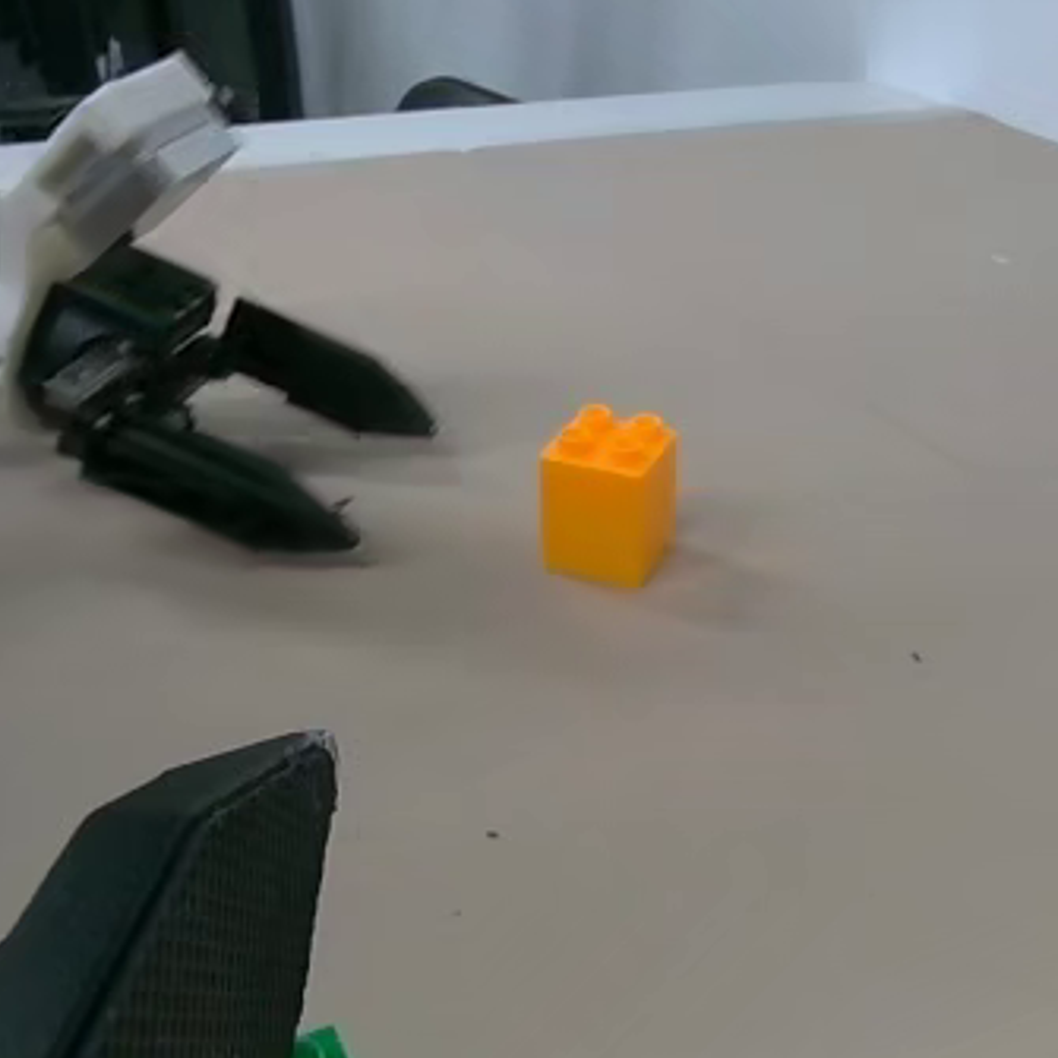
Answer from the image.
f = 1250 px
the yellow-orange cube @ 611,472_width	3.6 centimeters
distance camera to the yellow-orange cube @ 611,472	32.8 centimeters
